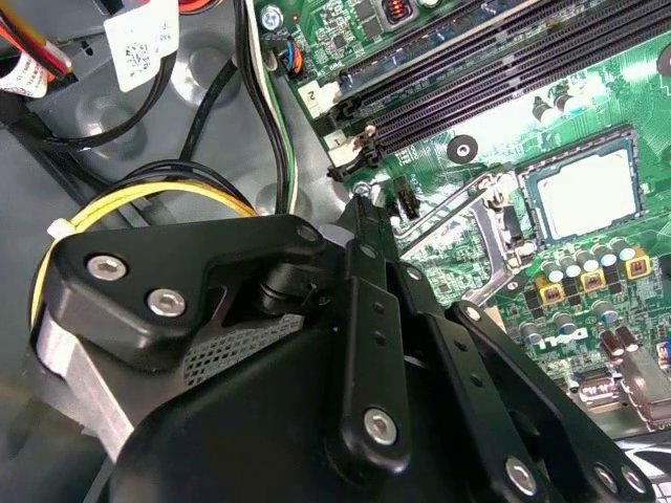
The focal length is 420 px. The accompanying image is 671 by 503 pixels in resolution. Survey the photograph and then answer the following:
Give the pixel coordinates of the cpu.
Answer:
[584,195]

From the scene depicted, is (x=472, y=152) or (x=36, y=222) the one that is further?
(x=36, y=222)

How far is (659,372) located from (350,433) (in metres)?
0.213

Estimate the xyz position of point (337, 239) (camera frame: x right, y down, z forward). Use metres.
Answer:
(0.001, -0.003, 0.130)

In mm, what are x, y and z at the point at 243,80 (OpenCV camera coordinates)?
(-33, -62, 152)

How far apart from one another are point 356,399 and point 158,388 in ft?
0.109

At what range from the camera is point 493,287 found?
18.6 centimetres

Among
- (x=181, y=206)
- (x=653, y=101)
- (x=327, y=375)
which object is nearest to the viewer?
(x=327, y=375)

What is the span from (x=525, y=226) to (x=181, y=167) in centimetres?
14.3

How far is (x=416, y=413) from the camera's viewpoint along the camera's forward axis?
7.9 centimetres

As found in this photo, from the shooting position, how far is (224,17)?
153 millimetres

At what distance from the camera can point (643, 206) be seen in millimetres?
168

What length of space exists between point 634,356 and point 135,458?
0.242m

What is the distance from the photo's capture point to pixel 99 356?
69mm

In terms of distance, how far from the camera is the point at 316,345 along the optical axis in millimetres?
83

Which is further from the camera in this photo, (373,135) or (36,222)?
(36,222)

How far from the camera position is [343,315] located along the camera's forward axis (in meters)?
0.089

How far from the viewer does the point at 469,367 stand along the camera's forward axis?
8.8 cm
